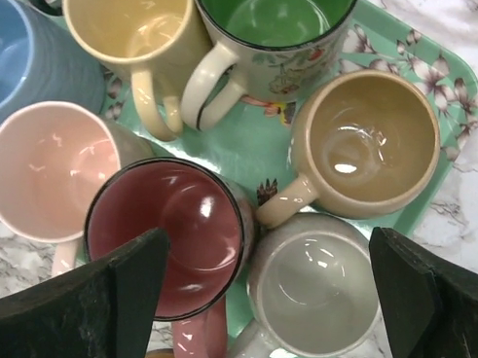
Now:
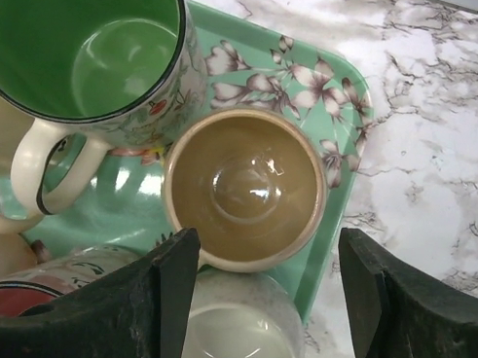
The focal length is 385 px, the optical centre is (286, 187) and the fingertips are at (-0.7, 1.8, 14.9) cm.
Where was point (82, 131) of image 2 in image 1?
[245, 64]
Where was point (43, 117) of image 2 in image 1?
[231, 38]
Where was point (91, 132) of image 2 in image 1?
[253, 66]
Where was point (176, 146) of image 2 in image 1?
[323, 90]
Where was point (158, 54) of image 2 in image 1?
[294, 29]
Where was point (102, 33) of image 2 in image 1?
out of view
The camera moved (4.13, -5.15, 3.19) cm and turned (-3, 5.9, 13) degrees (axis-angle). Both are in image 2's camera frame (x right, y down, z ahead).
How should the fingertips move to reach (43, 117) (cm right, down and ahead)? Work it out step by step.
Match in image 1: (231, 38)
Lens distortion: small
Without the rotation = (231, 38) rotated by (3, -5.9, -13) degrees = (152, 32)
Parallax in x = 152 - 43 = 109 px
Pixels from centre = 152 - 286 = -134 px
Depth = (focal length * move right - pixels from centre * move ahead) / parallax = (385 * 4.13 - (-134) * 3.19) / 109 = (1590.05 - (-427.46)) / 109 = 2017.51 / 109 = 18.5 cm
Right of the camera = (x - centre x) * depth / focal length = (43 - 286) * 18.5 / 385 = -11.7 cm
Down from the camera = (y - centre y) * depth / focal length = (117 - 187) * 18.5 / 385 = -3.4 cm
Offset = (right, down, depth) - fingertips = (-11.7, -3.4, 18.5) - (-0.7, 1.8, 14.9) = (-11.0, -5.2, 3.6) cm
Is that point where the fingertips would close? no
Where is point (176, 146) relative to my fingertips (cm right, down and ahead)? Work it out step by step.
Match in image 1: (323, 90)
Lens distortion: small
Without the rotation = (323, 90) rotated by (3, -5.9, -13) degrees = (258, 67)
Parallax in x = 258 - 176 = 82 px
Pixels from centre = 258 - 286 = -28 px
Depth = (focal length * move right - pixels from centre * move ahead) / parallax = (385 * 4.13 - (-28) * 3.19) / 82 = (1590.05 - (-89.32)) / 82 = 1679.37 / 82 = 20.5 cm
Right of the camera = (x - centre x) * depth / focal length = (176 - 286) * 20.5 / 385 = -5.9 cm
Down from the camera = (y - centre y) * depth / focal length = (146 - 187) * 20.5 / 385 = -2.2 cm
Offset = (right, down, depth) - fingertips = (-5.9, -2.2, 20.5) - (-0.7, 1.8, 14.9) = (-5.2, -4.0, 5.6) cm
Is that point where the fingertips would close? no
